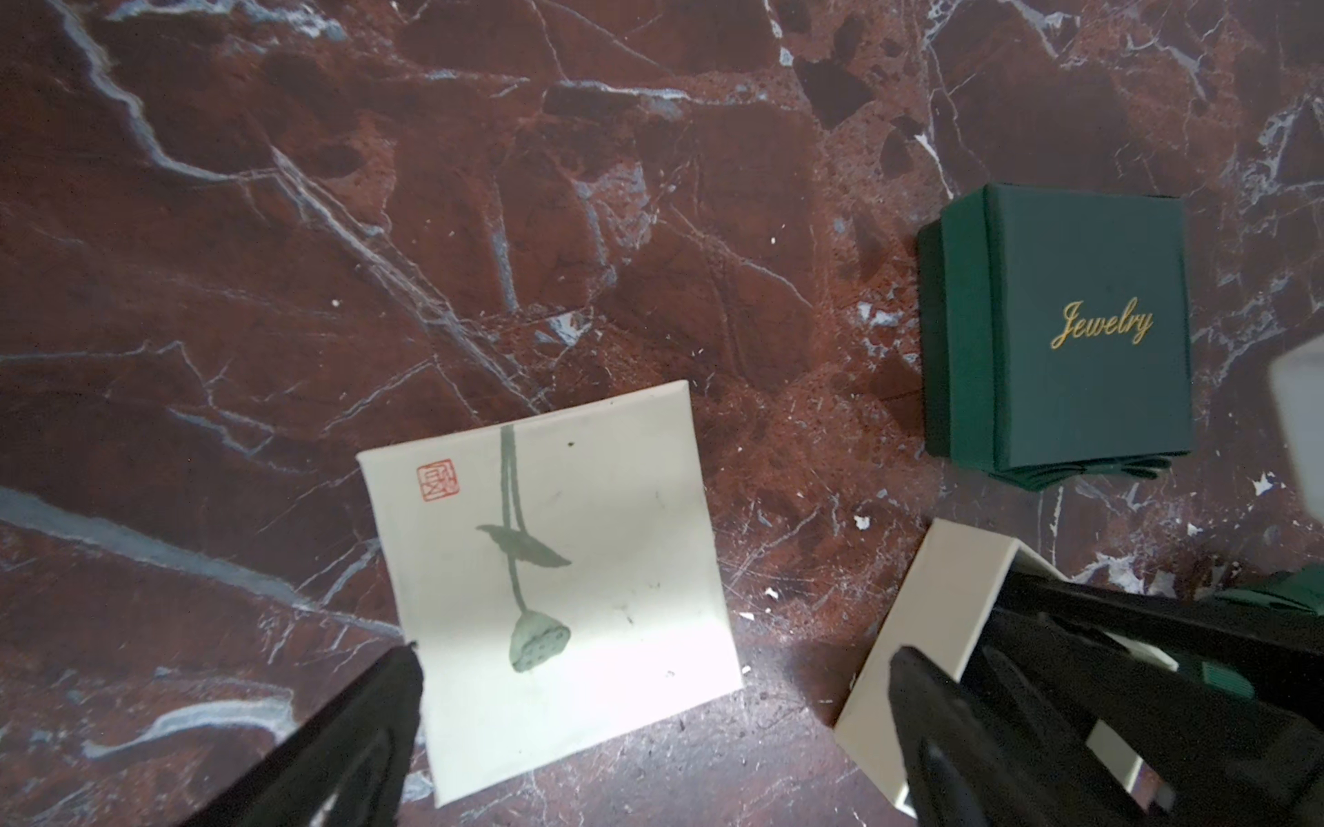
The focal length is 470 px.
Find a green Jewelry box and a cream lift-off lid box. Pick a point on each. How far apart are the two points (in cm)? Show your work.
Green Jewelry box: at (1055, 337), depth ≈ 14.8 cm
Cream lift-off lid box: at (545, 526), depth ≈ 12.5 cm
Gap in the image plane ≈ 16.5 cm
Depth gap = 14.8 - 12.5 = 2.3 cm
Distance = √(gap in the image plane² + depth gap²) = √(16.5² + 2.3²) = 16.7 cm
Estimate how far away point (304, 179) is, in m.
0.132
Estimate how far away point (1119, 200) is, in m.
0.155
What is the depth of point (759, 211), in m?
0.164
